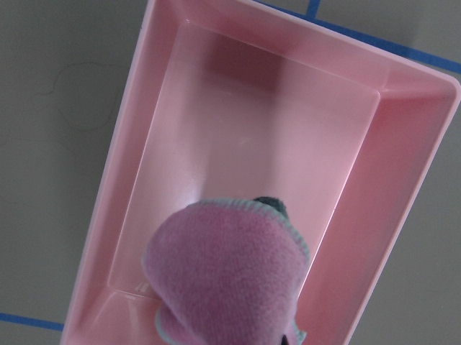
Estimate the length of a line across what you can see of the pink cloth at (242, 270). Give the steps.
Real size ≈ 9.3 cm
Edge pixels: (145, 270), (307, 270)
Size in the image = 307 - 145 = 162 px
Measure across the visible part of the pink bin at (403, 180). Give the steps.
Real size ≈ 24.4 cm
Edge pixels: (107, 159), (397, 234)
Size in the image = √((397 - 107)² + (234 - 159)²) = 300 px
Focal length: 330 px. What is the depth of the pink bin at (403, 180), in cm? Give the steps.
Depth = focal length × real size / size in the image = 330 × 24.4 / 300 = 26.8 cm
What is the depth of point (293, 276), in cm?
17.4
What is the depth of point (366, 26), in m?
0.336
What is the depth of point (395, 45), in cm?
34.3
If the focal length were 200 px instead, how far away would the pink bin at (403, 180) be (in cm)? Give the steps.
Depth = focal length × real size / size in the image = 200 × 24.4 / 300 = 16.3 cm
